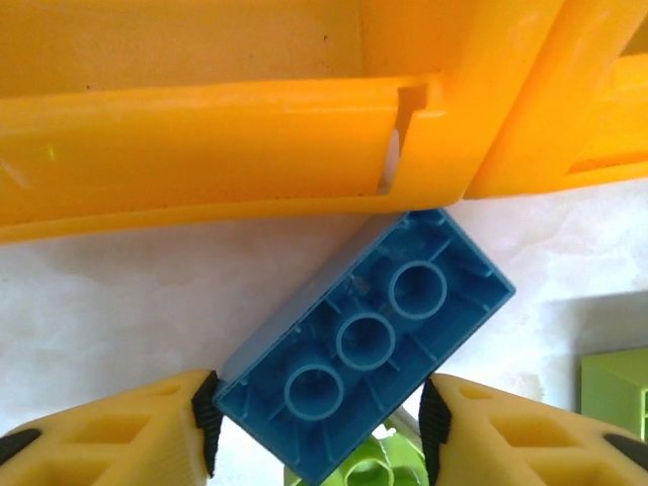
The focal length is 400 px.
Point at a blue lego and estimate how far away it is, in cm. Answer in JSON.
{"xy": [408, 288], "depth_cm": 8.8}
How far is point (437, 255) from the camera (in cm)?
8.8
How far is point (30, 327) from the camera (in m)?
0.101
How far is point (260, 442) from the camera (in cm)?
8.1
